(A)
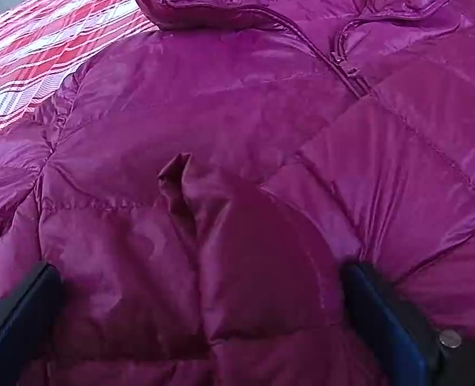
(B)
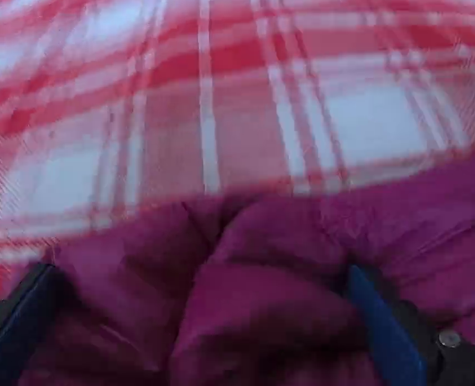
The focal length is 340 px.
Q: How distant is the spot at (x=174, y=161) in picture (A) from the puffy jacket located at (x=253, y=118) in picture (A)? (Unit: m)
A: 0.038
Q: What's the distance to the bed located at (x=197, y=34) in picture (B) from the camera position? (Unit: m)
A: 0.208
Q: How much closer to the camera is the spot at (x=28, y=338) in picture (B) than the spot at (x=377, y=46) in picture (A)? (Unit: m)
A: 0.097
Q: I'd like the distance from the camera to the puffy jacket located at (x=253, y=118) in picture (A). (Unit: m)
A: 0.137
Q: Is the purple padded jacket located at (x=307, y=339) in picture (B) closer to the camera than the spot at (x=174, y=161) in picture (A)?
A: Yep
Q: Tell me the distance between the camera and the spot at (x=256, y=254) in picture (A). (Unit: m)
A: 0.095
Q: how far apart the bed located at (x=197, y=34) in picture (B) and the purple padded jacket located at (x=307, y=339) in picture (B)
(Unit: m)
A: 0.192
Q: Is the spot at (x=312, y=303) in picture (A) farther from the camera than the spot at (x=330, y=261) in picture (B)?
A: Nope
